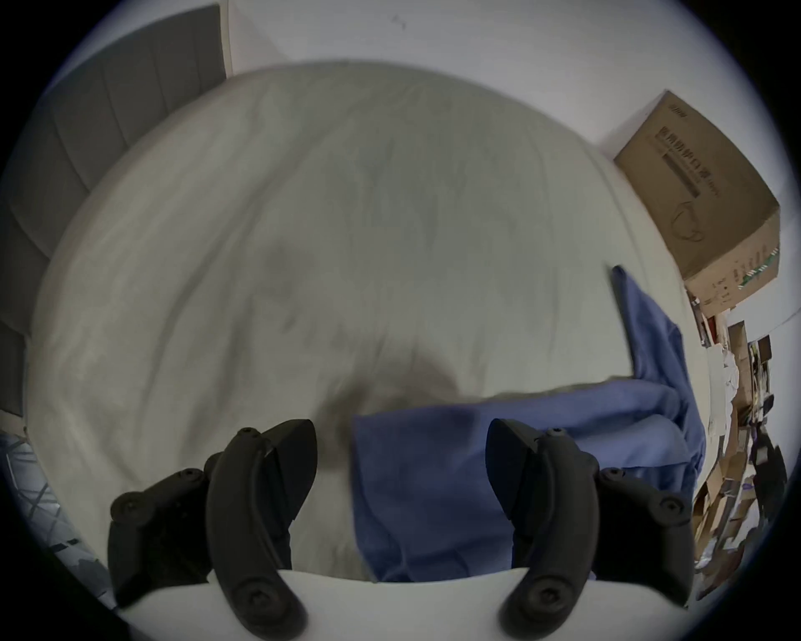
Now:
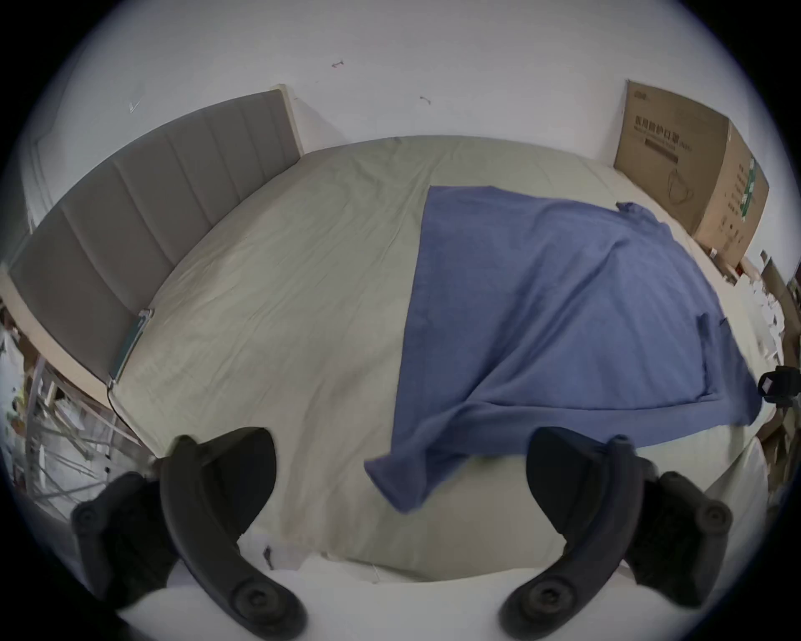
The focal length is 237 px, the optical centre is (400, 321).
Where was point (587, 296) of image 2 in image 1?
hidden
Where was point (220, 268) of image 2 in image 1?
out of view
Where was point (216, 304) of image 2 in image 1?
out of view
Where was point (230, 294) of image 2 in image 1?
out of view
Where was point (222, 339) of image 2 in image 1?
out of view
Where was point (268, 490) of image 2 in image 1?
on the gripper
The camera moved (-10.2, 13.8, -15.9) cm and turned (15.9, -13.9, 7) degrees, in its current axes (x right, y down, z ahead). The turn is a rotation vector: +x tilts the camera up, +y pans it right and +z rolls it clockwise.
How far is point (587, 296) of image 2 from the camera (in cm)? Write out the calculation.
Match in image 1: hidden, so can't triangulate
Depth ~ 22.1 cm
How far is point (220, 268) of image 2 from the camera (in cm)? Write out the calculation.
Match in image 1: out of view, so can't triangulate
Depth ~ 33.6 cm
